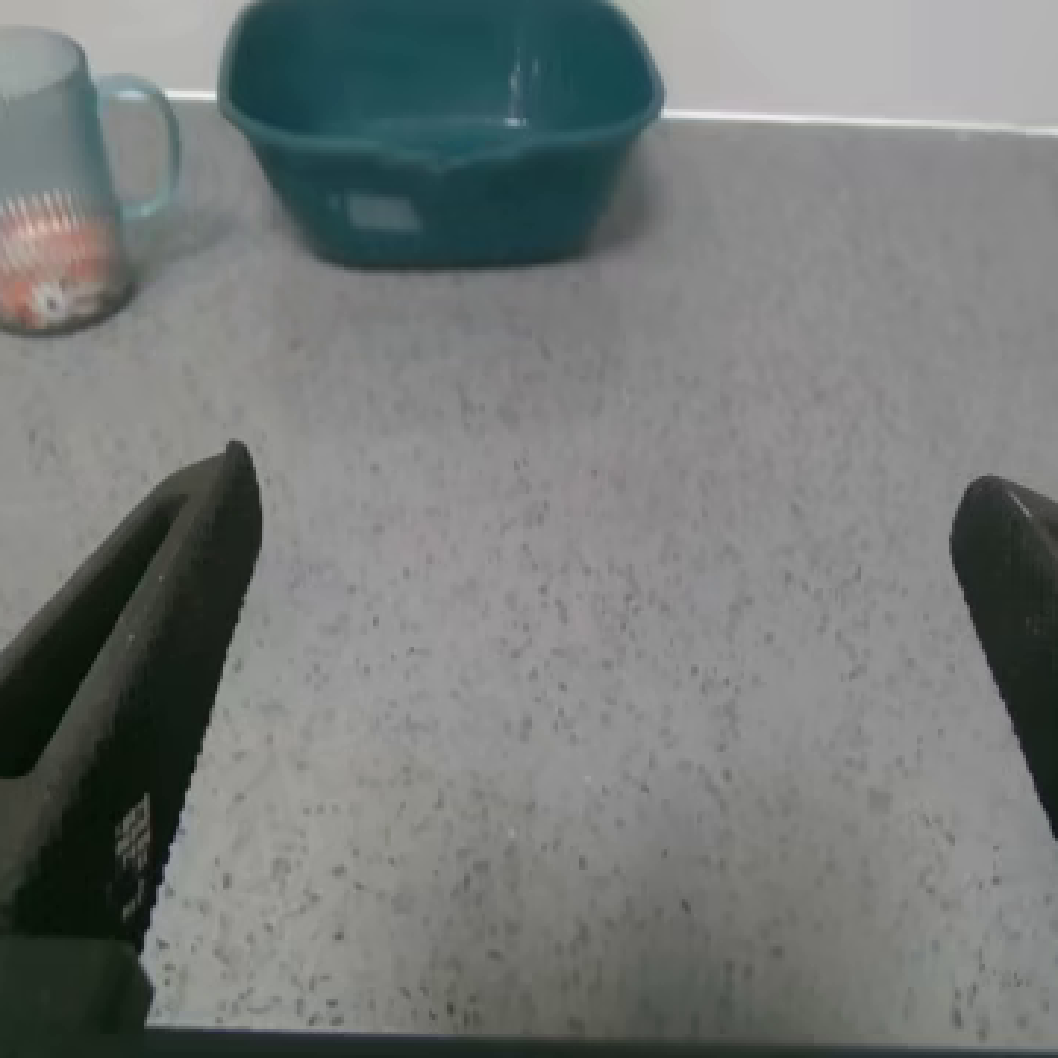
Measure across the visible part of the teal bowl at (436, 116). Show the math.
Actual size ≈ 17.2 cm
Edge pixels: (245, 133), (639, 133)
Size in pixels = 639 − 245 = 394 px
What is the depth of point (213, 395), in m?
0.415
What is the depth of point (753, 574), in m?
0.353
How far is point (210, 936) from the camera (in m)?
0.257
